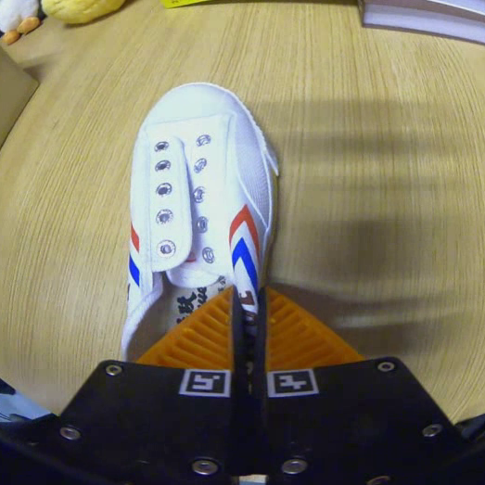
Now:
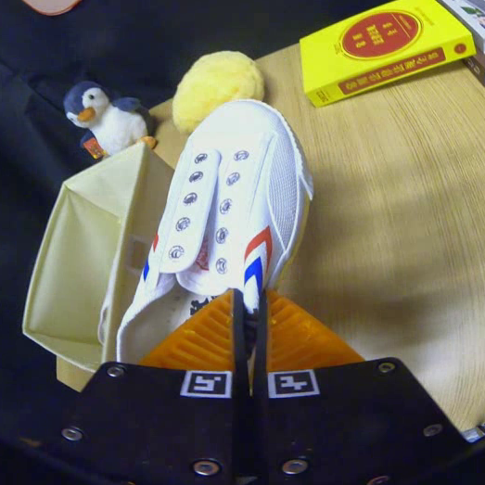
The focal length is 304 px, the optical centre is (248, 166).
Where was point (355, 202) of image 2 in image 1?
hidden
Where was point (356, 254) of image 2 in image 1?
hidden
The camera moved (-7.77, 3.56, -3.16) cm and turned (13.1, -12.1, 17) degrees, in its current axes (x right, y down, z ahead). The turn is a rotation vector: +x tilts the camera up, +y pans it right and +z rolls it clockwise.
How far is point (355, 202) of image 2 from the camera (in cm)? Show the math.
Match in image 1: hidden, so can't triangulate
Depth ≈ 24.0 cm
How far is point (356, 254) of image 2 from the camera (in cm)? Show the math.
Match in image 1: hidden, so can't triangulate
Depth ≈ 21.1 cm
